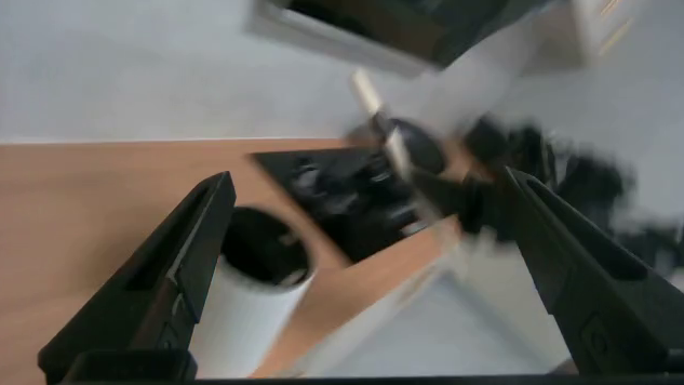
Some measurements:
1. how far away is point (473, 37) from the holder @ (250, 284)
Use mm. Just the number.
1061
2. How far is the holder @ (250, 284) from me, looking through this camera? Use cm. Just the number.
34.0
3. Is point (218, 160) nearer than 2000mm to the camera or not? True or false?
true
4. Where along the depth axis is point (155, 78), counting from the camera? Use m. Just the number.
0.696
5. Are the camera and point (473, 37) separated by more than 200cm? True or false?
false
